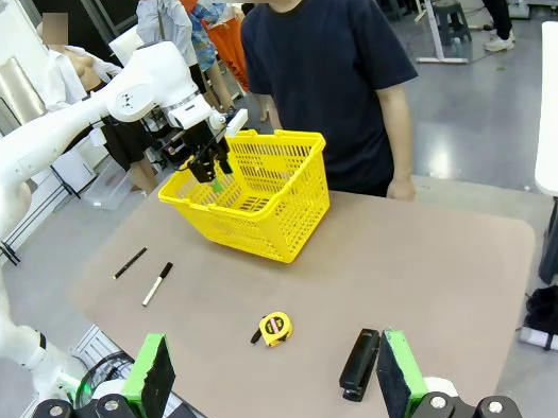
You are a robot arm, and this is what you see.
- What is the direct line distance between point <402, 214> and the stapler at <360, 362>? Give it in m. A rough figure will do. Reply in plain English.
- Looks like 0.4 m.
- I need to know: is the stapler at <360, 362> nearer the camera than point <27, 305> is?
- Yes
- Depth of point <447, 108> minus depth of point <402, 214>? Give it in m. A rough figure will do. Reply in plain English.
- 1.8 m more distance.
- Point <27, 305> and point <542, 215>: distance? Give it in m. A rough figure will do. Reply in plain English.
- ~3.8 m
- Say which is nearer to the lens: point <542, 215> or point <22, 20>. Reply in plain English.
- I'd say point <542, 215>.
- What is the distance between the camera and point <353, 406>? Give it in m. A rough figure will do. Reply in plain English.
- About 0.5 m.
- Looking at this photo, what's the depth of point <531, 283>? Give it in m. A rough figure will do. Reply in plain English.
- The camera is 1.4 m from point <531, 283>.
